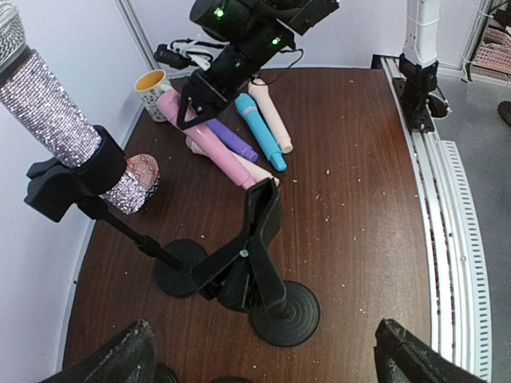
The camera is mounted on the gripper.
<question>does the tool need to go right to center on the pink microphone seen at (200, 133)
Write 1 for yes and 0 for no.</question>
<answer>0</answer>
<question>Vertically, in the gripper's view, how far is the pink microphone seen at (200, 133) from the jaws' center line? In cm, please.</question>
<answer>up: 1.3</answer>
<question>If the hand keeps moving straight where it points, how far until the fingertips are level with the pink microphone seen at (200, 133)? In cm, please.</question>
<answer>35.3</answer>
